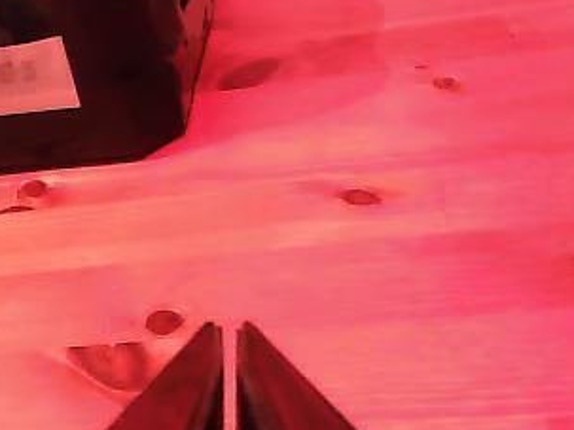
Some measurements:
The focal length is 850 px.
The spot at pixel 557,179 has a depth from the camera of 37.6 cm.
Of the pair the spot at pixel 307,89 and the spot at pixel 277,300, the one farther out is the spot at pixel 307,89.
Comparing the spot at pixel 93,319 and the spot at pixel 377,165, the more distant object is the spot at pixel 377,165.
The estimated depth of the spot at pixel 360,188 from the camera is 38.9 cm.
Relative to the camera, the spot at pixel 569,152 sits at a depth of 38.9 cm.
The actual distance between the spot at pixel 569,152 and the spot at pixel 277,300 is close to 14.9 cm.
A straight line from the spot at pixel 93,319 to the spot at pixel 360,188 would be 13.2 cm long.
